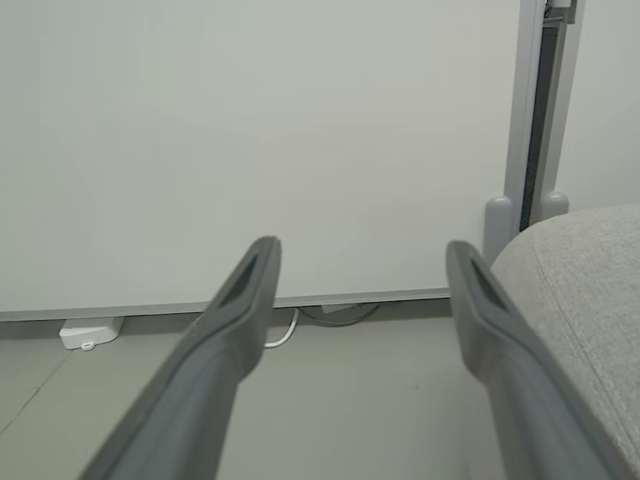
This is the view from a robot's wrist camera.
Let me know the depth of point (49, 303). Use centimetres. 78 centimetres
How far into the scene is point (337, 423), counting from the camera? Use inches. 23 inches
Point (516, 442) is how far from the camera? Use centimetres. 6 centimetres
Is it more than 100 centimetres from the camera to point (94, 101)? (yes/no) no
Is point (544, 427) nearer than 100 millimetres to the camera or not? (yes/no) yes
